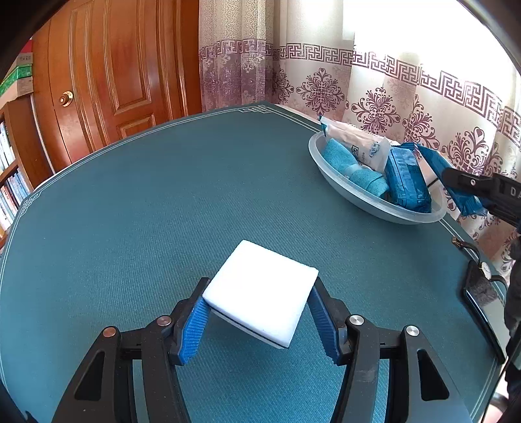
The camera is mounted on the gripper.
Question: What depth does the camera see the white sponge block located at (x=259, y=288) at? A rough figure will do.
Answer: Somewhere near 10 centimeters.

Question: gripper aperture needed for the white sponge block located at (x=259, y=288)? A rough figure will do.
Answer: The white sponge block located at (x=259, y=288): about 5 centimeters.

